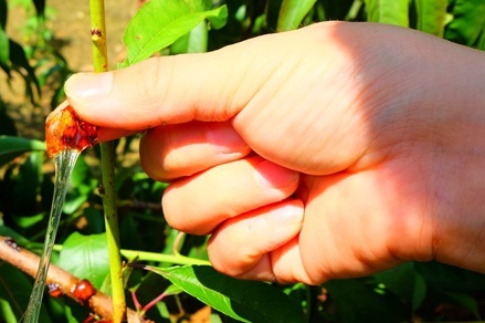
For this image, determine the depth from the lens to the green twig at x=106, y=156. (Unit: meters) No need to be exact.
0.29 m
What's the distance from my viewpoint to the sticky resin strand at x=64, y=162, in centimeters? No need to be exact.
30 cm
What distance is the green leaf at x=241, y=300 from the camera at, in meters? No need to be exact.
0.32 m
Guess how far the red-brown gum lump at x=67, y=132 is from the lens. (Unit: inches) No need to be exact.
12 in
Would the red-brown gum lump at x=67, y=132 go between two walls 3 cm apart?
Yes
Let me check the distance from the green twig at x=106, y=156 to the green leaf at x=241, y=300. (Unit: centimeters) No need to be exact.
7 cm
